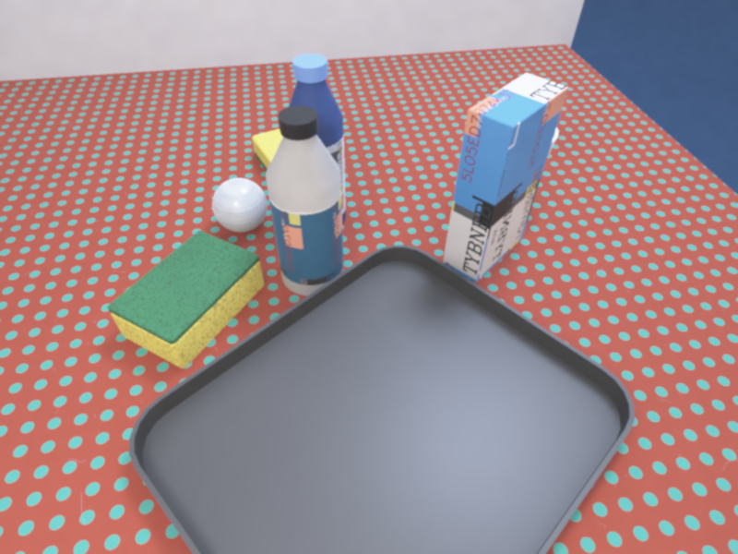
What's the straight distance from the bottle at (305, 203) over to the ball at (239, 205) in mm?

131 mm.

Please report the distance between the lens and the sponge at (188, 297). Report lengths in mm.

427 mm.

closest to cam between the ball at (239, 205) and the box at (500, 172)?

The box.

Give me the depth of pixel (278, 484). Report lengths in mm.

356 mm.

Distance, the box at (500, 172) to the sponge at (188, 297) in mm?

280 mm.

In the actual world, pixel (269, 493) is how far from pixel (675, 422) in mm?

317 mm.

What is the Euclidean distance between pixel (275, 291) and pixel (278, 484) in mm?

189 mm.

